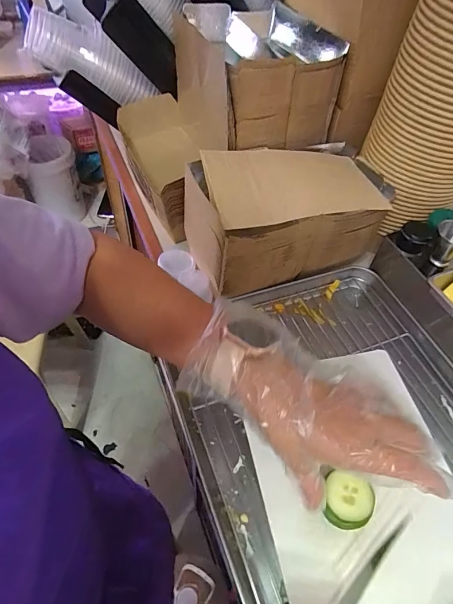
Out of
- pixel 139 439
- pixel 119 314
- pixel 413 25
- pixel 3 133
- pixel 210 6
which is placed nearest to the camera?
pixel 119 314

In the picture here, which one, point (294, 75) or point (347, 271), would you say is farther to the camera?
point (347, 271)

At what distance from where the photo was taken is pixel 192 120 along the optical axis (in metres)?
0.57

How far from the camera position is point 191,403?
1.268 ft

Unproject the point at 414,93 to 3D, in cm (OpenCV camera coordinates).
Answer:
(22.2, -24.7, 44.1)

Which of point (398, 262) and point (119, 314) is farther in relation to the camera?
point (398, 262)

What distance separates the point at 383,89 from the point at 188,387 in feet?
1.48

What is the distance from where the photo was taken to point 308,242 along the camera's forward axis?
0.43m

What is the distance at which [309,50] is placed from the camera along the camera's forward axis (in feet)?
1.62

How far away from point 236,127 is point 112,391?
112.0 centimetres

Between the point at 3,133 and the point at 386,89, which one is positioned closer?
the point at 386,89

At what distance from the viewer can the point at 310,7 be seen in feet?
1.91

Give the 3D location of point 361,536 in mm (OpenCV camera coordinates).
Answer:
(115, 201, 320)

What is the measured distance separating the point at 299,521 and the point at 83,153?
4.039 ft

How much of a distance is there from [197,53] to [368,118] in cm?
24.0

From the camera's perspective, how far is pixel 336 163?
1.553ft

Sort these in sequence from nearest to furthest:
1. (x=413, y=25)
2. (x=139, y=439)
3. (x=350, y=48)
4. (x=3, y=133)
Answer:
(x=413, y=25) < (x=350, y=48) < (x=3, y=133) < (x=139, y=439)

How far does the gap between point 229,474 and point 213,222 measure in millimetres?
250

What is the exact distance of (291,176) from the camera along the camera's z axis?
0.45 metres

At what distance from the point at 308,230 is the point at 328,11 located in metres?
0.40

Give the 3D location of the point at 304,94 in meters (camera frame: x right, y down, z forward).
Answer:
(0.092, -0.243, 0.438)

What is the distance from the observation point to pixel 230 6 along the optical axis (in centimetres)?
49.6

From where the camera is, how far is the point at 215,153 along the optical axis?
447mm
